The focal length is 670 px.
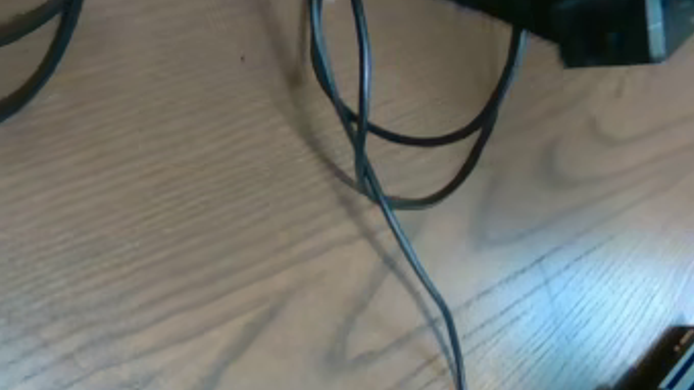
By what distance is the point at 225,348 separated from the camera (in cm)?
31.1

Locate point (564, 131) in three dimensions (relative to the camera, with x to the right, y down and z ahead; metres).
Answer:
(0.162, -0.048, 0.522)

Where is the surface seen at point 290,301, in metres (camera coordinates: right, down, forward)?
(-0.030, 0.054, 0.338)

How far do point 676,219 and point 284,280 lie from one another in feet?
1.439

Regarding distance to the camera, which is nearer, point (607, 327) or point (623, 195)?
point (607, 327)

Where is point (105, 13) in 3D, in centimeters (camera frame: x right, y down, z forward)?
(-10.9, -8.2, 28.8)

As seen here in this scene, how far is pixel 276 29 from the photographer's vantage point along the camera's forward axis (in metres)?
0.351

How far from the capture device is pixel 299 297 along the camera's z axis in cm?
34.3

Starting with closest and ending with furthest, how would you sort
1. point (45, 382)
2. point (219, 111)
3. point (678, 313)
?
point (45, 382), point (219, 111), point (678, 313)

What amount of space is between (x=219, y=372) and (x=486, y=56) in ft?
0.939

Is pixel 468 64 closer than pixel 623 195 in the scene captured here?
Yes

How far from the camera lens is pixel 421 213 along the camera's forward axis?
1.342 feet

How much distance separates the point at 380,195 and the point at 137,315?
15.8 centimetres

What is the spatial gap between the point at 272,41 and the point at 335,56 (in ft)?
0.141

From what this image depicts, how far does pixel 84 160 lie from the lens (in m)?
0.275

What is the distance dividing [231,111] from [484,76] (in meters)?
0.207

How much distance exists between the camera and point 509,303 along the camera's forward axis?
0.457m

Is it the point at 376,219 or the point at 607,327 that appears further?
the point at 607,327

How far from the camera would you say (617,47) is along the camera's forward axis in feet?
0.601

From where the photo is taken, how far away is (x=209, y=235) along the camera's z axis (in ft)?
1.021

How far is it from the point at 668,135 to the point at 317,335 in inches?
17.26

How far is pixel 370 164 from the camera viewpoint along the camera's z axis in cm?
38.6

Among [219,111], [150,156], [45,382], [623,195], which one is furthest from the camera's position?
[623,195]
